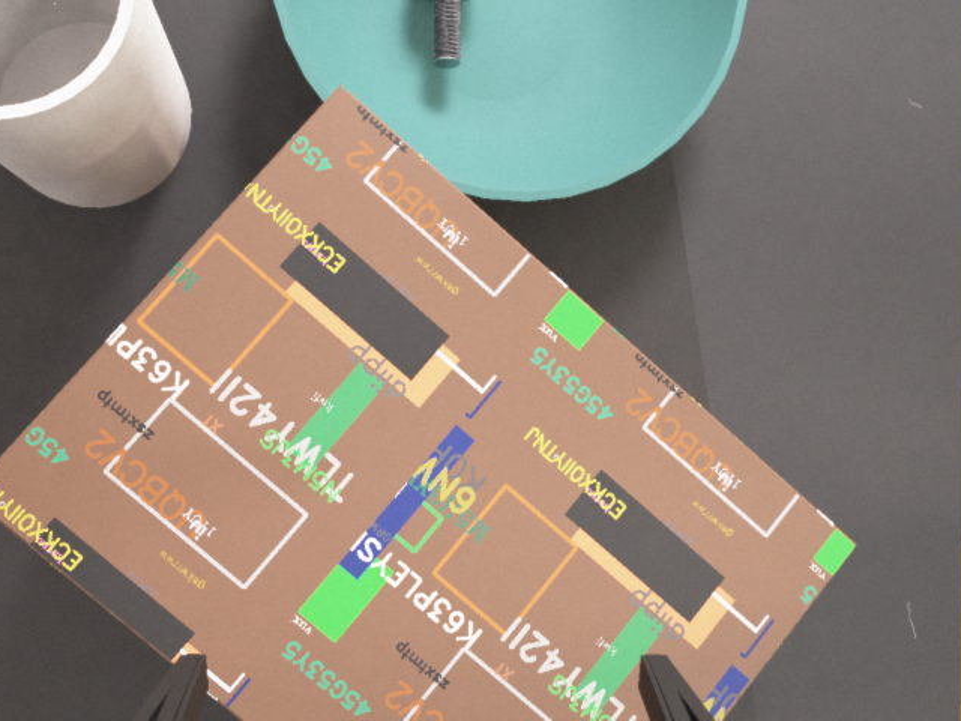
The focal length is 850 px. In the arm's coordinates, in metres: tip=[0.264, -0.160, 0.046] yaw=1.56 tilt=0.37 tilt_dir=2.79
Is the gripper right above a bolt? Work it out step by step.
Bolt: at (448, 33)
Spot straight below the gripper: (383, 570)
Offset right in the image ≈ 0.030 m
Offset up in the image ≈ 0.171 m
Image right, in the arm's axes = (cos(yaw), sin(yaw)) = (cos(1.56), sin(1.56)) = (0.011, 1.000)
Image up, in the arm's axes = (-sin(yaw), cos(yaw)) = (-1.000, 0.011)
Move = offset right * image right + offset up * image up = 0.030 * (0.011, 1.000) + 0.171 * (-1.000, 0.011) = (-0.171, 0.032) m
Goal = tip + move = (0.264, -0.160) + (-0.171, 0.032) = (0.093, -0.128) m
Length of the move = sqrt((-0.171)^2 + 0.032^2) = 0.174 m
Lined up (within 0.02 m)? 0.174 >= 0.02, so no
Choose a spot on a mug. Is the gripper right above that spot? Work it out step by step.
Mug: at (32, 57)
Spot straight below the gripper: (383, 570)
Offset right in the image ≈ -0.115 m
Offset up in the image ≈ 0.163 m
Image right, in the arm's axes = (cos(yaw), sin(yaw)) = (cos(1.56), sin(1.56)) = (0.011, 1.000)
Image up, in the arm's axes = (-sin(yaw), cos(yaw)) = (-1.000, 0.011)
Move = offset right * image right + offset up * image up = -0.115 * (0.011, 1.000) + 0.163 * (-1.000, 0.011) = (-0.164, -0.113) m
Goal = tip + move = (0.264, -0.160) + (-0.164, -0.113) = (0.100, -0.273) m
Length of the move = sqrt((-0.164)^2 + (-0.113)^2) = 0.199 m
Lined up (within 0.02 m)? 0.199 >= 0.02, so no
